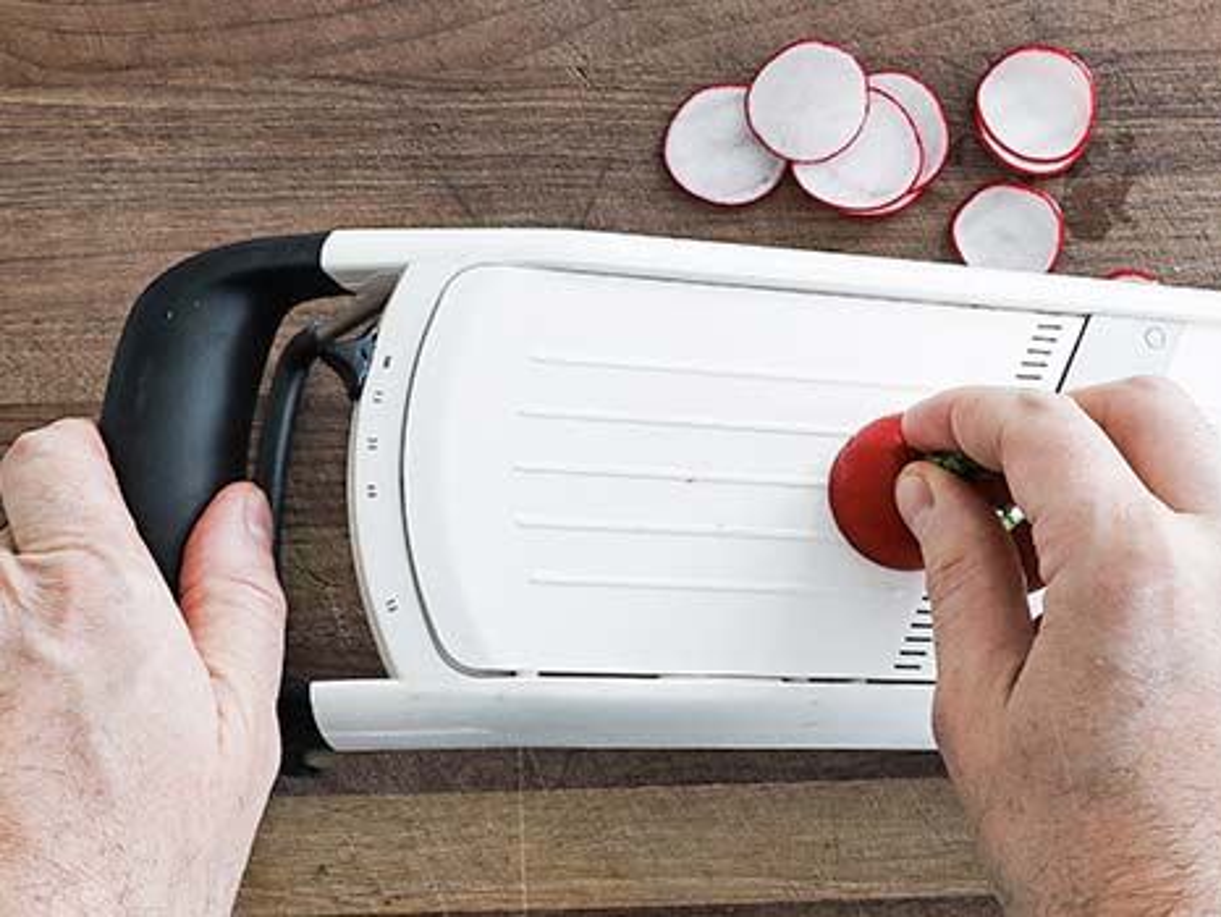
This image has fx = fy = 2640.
How much does the black handle of slicer at column 205, row 402 measure along its longest side? Use inches. Round it.

About 5 in.

Measured side to side, is the red radish at column 873, row 496 larger than 3.2 in? (yes/no)

no

Would you say the red radish at column 873, row 496 or the sliced radish round at column 868, row 161 is farther from the camera?

The sliced radish round is farther.

